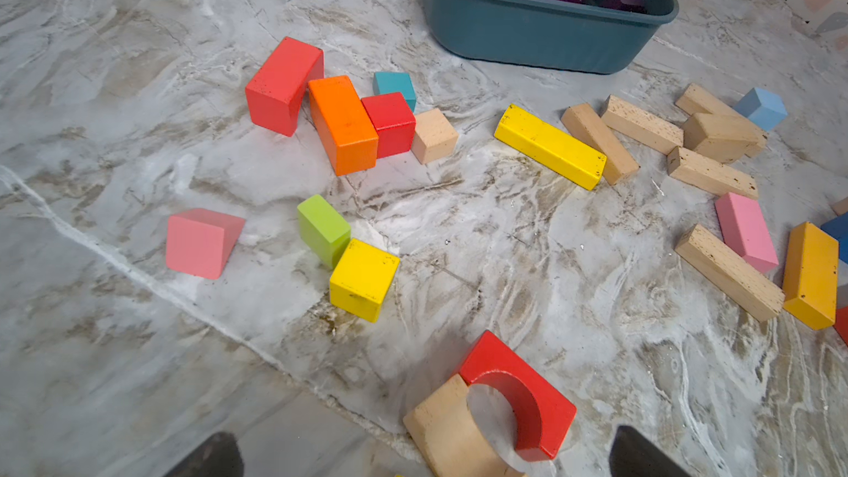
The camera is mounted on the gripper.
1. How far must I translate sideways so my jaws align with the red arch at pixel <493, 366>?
right: 1.3 in
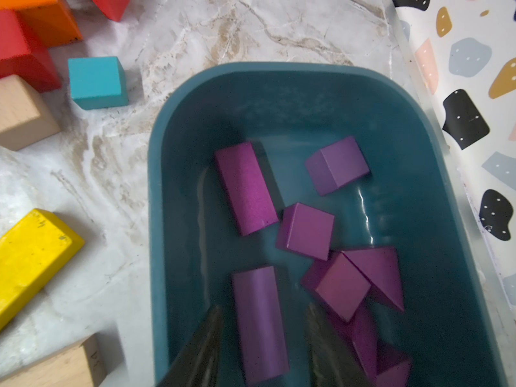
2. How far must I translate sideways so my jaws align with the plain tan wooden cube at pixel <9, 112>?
left: 5.9 in
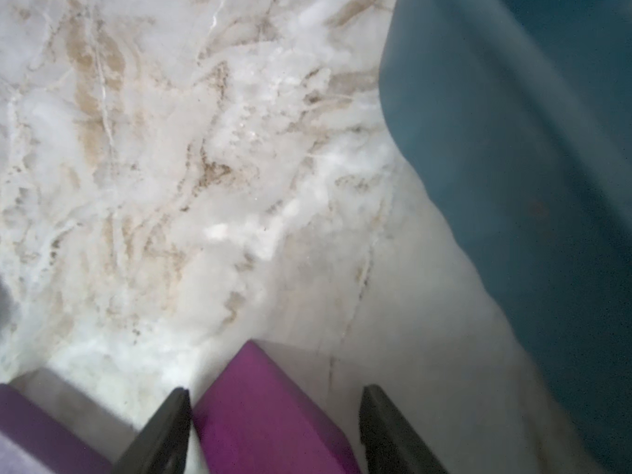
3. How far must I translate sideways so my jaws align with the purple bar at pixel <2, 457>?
left: 3.0 in
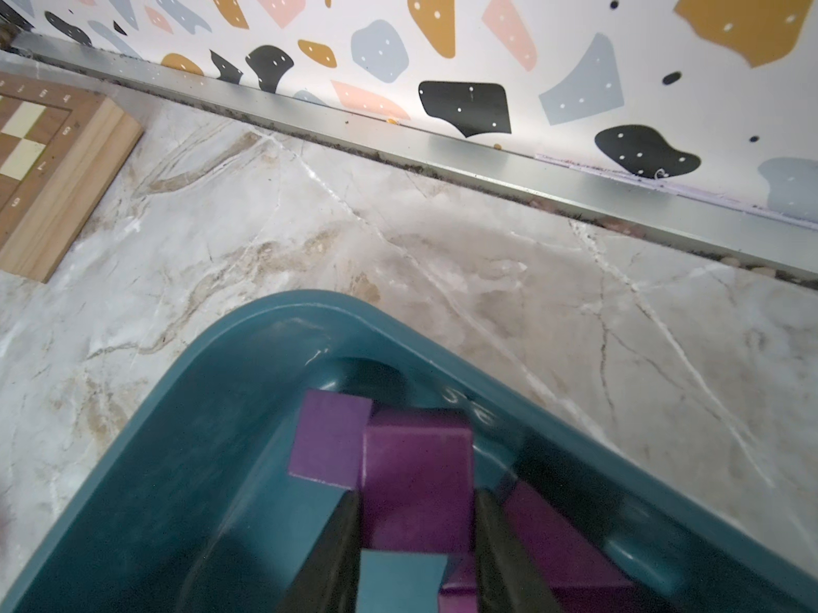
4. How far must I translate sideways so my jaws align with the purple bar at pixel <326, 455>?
left: 1.4 in
